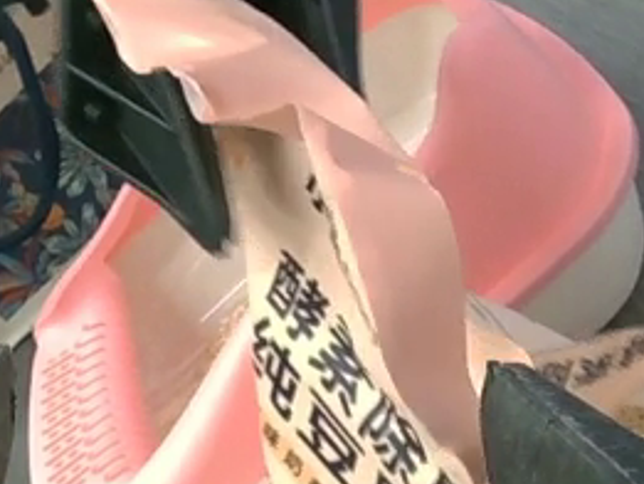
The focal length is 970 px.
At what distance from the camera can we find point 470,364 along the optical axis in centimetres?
20.4

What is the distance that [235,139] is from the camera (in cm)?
28.2

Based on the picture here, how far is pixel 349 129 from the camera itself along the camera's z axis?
7.97 inches

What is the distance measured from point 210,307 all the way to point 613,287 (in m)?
0.308

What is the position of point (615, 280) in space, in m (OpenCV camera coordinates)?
(0.131, 0.017, 0.443)

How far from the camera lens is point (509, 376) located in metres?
0.133

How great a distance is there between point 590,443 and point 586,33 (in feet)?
1.783

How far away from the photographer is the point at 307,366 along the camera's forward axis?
287mm

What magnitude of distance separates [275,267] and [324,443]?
0.179 feet

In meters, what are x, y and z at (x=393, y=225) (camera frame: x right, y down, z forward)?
(0.014, -0.003, 0.191)

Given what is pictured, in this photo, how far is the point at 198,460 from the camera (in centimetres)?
41.2

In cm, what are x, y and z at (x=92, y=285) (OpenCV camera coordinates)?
(-14.8, 2.8, 61.2)

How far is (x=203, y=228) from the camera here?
26.0cm

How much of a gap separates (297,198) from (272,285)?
0.104 feet

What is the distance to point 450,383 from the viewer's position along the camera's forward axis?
205 mm

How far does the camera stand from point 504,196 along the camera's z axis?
394mm
